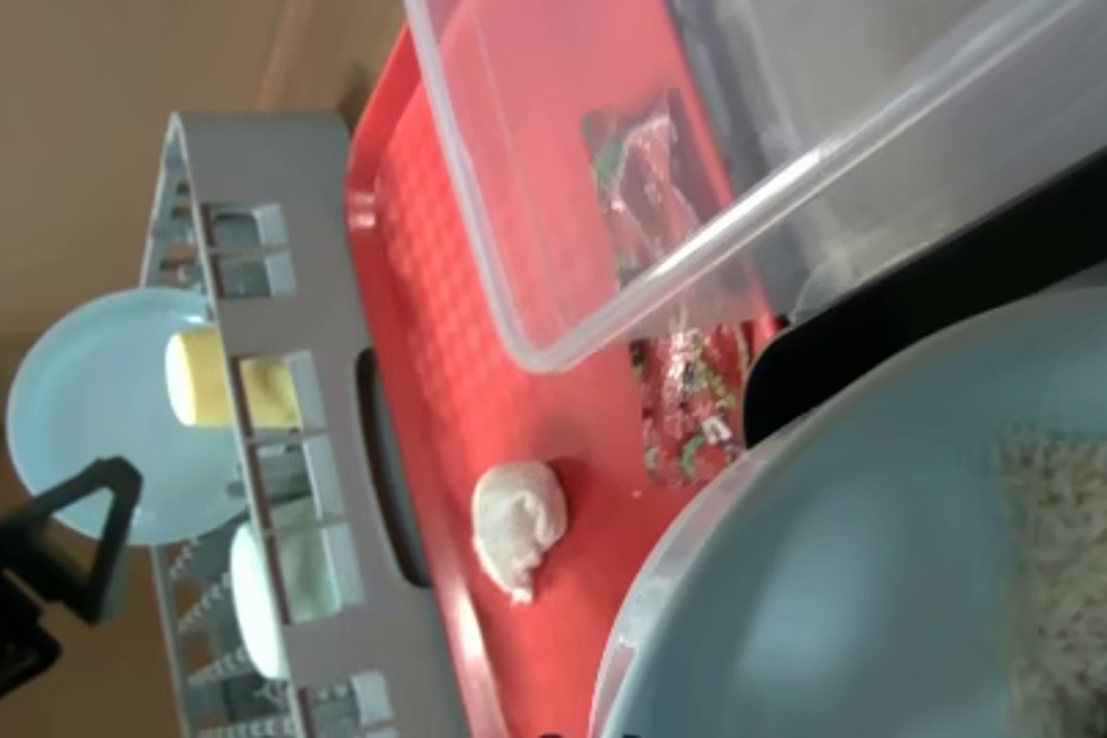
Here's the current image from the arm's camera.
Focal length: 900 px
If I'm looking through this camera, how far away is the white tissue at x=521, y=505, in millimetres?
373 millimetres
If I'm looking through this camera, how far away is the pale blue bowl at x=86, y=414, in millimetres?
613 millimetres
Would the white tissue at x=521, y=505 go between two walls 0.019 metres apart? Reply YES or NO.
NO
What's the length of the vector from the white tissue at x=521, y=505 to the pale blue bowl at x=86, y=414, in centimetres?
40.1 centimetres
